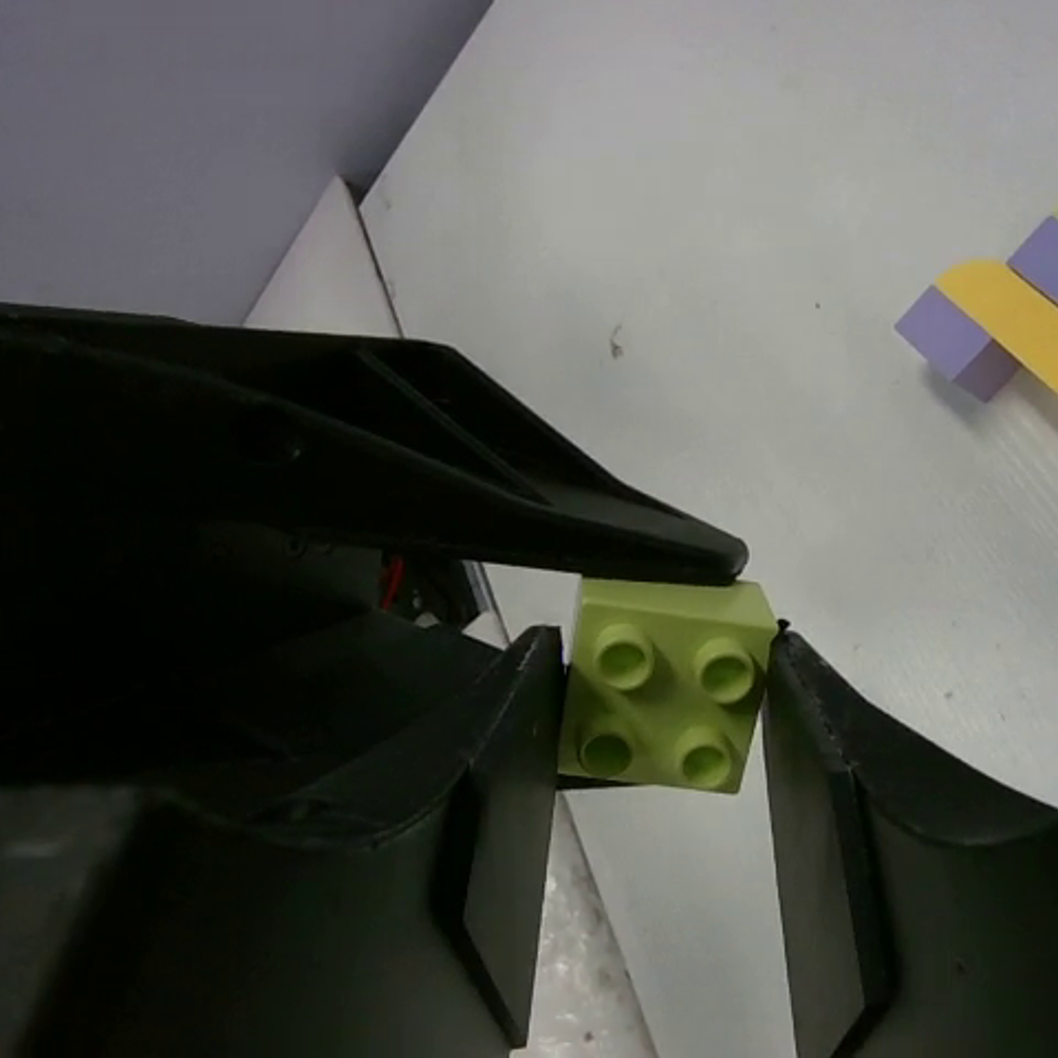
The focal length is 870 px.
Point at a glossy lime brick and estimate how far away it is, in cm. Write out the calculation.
Pixel: (657, 706)
Endpoints: (657, 786), (679, 585)
Apparent size = sqrt((679 - 657)**2 + (786 - 585)**2) = 202 px
Actual size ~ 3.2 cm
Depth = focal length * actual size / apparent size = 870 * 3.2 / 202 = 13.8 cm
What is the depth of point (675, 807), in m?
0.375
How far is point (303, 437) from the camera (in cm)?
11.9
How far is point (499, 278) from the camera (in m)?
0.507
